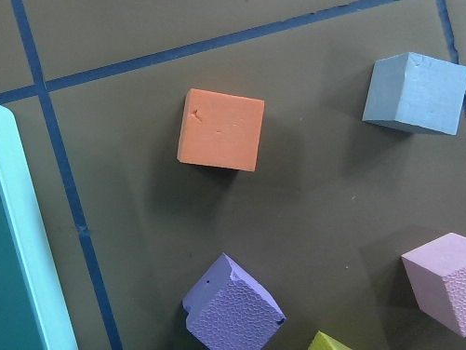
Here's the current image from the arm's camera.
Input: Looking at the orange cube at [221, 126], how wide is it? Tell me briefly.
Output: I'd put it at 0.063 m.
